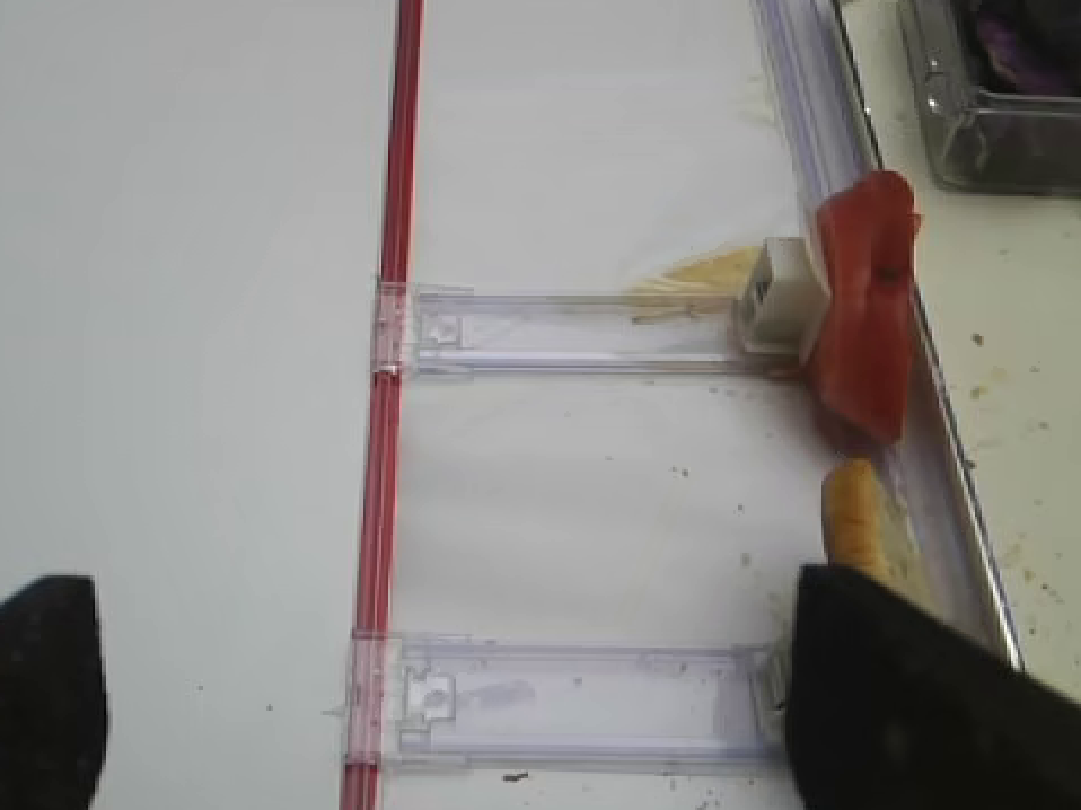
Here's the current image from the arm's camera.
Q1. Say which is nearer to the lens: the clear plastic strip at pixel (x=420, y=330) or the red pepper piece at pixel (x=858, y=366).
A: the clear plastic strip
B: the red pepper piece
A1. B

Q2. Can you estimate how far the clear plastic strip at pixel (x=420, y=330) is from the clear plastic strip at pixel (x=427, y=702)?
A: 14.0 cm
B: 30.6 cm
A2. A

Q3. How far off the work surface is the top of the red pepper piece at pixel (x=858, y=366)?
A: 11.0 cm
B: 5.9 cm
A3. B

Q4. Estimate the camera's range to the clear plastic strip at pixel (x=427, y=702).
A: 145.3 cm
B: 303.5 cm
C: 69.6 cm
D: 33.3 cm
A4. D

